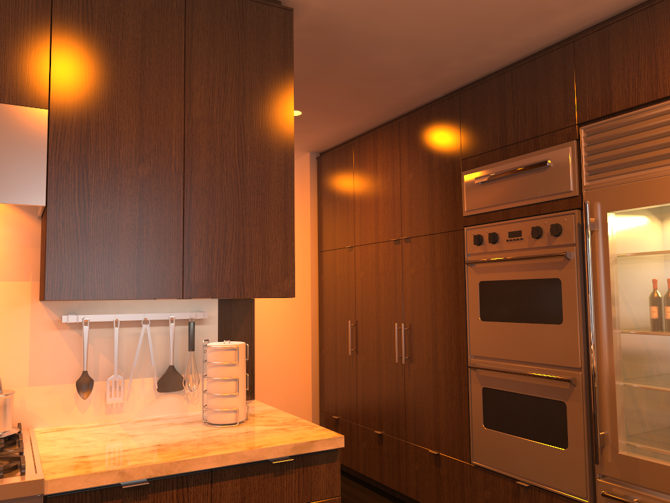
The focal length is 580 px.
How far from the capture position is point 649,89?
2.36m

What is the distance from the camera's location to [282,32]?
2342 mm

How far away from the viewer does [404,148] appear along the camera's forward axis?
3823mm

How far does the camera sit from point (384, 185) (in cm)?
402

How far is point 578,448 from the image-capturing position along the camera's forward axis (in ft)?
8.52

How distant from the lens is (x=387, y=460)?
153 inches

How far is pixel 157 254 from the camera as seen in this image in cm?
203

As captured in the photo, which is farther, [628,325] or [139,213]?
[628,325]

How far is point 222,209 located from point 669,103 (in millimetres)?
1790

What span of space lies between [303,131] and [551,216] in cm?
209

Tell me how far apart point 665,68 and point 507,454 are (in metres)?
1.93

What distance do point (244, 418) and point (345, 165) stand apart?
271 centimetres

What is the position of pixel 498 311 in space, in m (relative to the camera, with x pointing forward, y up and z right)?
(3.04, -0.31, 0.86)

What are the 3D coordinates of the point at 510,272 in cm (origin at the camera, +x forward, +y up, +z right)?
(297, -11, 90)

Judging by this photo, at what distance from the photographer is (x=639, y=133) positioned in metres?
2.40

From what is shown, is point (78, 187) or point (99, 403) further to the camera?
point (99, 403)

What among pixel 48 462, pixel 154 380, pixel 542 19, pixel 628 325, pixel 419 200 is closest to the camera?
pixel 48 462

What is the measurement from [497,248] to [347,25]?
4.46 ft

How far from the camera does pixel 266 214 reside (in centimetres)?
225

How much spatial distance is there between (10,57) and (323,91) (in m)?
1.90

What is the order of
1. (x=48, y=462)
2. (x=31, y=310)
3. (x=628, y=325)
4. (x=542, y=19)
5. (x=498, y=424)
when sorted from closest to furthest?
(x=48, y=462) < (x=31, y=310) < (x=628, y=325) < (x=542, y=19) < (x=498, y=424)

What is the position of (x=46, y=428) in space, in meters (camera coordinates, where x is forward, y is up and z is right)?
(2.09, -0.64, -1.04)

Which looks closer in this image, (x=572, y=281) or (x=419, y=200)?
(x=572, y=281)
